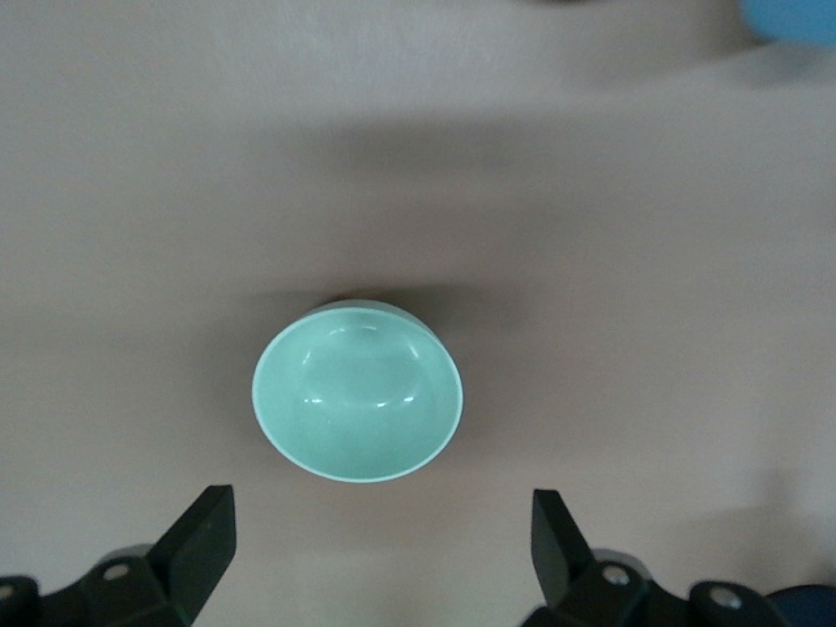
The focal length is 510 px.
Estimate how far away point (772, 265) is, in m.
0.350
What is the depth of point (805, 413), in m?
0.407
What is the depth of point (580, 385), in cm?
38.8
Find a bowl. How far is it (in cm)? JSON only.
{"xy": [358, 385], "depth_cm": 37.4}
